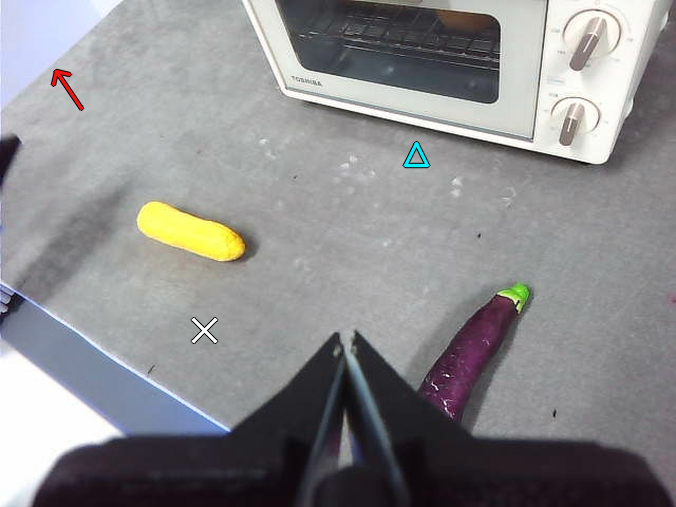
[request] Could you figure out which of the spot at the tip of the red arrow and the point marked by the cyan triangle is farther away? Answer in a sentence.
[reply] Checking the spot at the tip of the red arrow against the point marked by the cyan triangle, the farther from the camera turns out to be the spot at the tip of the red arrow.
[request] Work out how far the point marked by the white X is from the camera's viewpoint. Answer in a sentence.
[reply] In this image, the depth of the point marked by the white X is roughly 18.0 inches.
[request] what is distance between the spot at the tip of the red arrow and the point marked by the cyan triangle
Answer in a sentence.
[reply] The Euclidean distance from the spot at the tip of the red arrow to the point marked by the cyan triangle measures 25.3 inches.
